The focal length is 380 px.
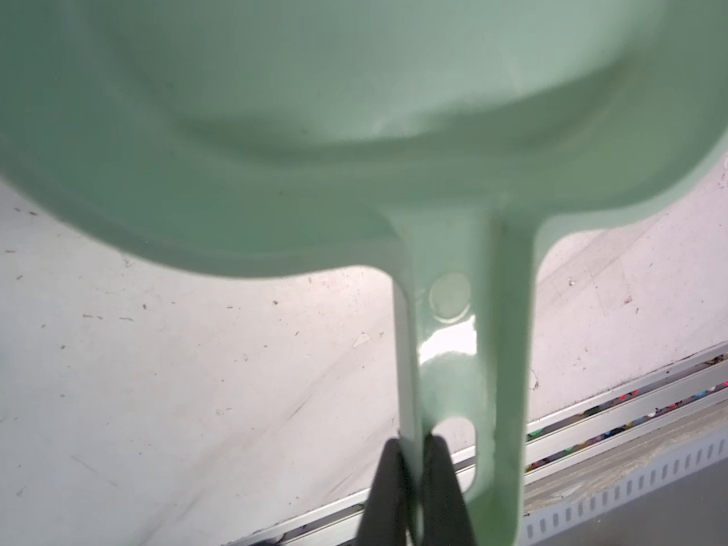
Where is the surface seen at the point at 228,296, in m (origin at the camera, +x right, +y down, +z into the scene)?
(-0.056, 0.009, 0.176)

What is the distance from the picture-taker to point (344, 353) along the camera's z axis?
19.7cm

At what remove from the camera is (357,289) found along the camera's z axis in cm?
18.2

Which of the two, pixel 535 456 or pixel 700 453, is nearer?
pixel 535 456

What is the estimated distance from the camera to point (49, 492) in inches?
8.30

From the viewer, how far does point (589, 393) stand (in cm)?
23.8

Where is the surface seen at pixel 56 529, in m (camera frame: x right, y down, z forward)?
(-0.149, 0.117, 0.222)

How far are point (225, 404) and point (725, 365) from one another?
33.1 centimetres

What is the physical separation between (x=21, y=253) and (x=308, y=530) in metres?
0.206

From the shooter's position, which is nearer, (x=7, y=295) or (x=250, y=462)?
(x=7, y=295)

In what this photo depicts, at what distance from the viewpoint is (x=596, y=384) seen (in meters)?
0.236

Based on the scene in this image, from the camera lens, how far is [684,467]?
0.296 m

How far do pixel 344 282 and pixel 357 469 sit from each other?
4.60 inches

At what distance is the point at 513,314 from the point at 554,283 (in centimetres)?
14.0

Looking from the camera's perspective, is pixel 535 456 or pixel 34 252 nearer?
pixel 34 252

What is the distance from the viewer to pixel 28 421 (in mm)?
191

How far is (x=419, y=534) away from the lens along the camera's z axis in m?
0.075

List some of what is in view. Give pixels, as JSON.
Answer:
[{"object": "pale green dustpan", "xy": [354, 53]}]
